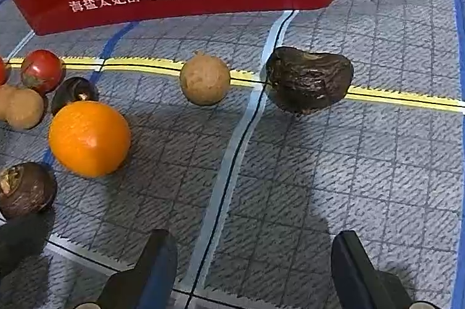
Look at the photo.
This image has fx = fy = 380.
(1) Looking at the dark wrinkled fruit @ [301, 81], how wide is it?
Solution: about 4 cm
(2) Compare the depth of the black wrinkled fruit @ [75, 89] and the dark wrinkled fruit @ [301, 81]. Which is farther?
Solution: the black wrinkled fruit
